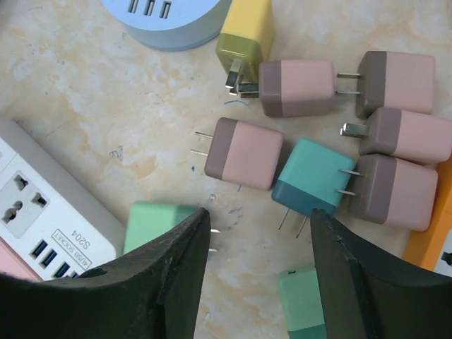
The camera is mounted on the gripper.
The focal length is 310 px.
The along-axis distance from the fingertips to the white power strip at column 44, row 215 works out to 28mm.
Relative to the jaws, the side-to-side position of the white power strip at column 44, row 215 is 147mm to the left.
